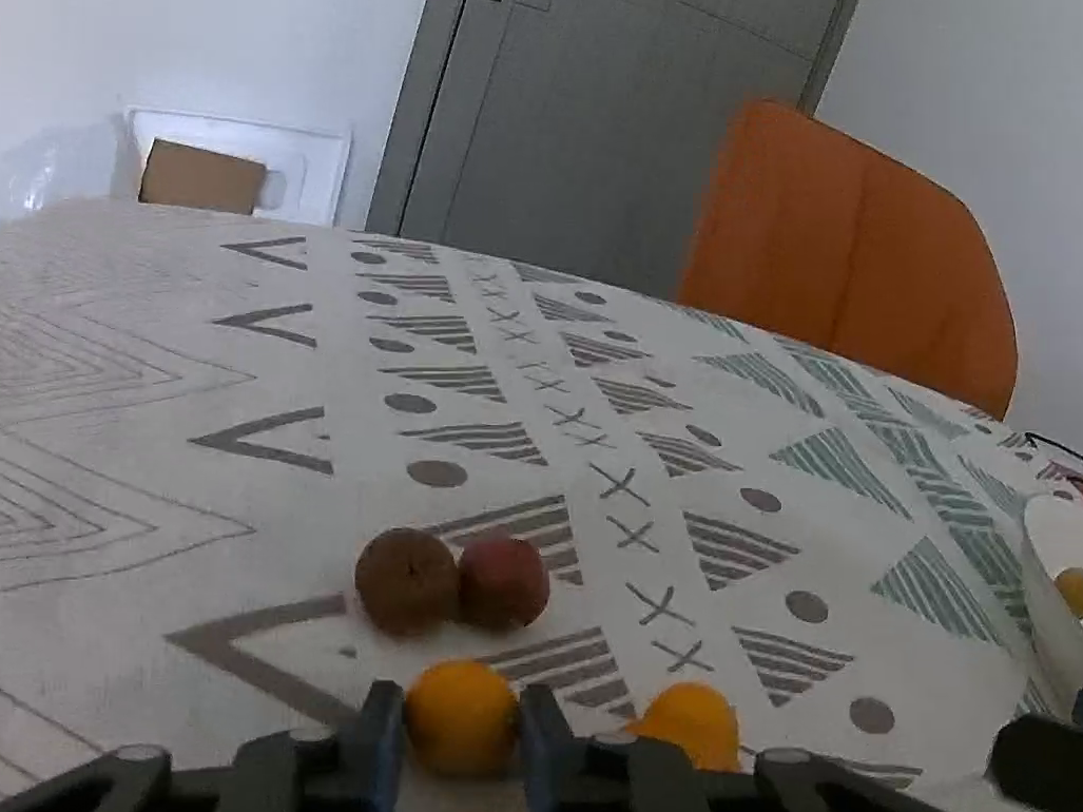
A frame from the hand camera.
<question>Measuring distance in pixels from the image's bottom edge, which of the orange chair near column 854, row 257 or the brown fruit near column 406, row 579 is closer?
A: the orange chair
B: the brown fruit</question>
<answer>B: the brown fruit</answer>
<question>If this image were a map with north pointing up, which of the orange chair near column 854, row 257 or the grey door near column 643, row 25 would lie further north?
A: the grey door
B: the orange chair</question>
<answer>A: the grey door</answer>
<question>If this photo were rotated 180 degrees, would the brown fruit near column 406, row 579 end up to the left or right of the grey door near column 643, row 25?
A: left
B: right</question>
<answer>B: right</answer>
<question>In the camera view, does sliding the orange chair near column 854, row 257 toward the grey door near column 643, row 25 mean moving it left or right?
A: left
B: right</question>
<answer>A: left</answer>
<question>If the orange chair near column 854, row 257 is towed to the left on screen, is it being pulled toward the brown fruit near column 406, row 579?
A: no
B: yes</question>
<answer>B: yes</answer>
